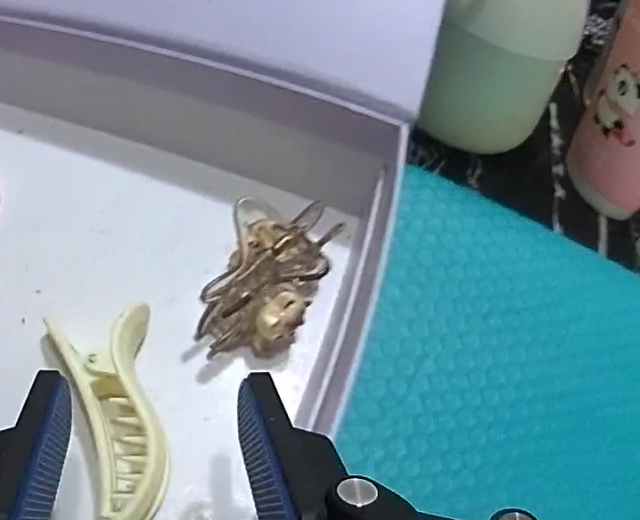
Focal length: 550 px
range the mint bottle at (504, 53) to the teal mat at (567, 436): 165 millimeters.
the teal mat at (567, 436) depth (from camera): 202 millimeters.
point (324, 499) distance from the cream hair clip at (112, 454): 88 millimeters.
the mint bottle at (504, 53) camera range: 233 millimeters.
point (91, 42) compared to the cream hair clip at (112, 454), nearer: The cream hair clip at (112, 454).
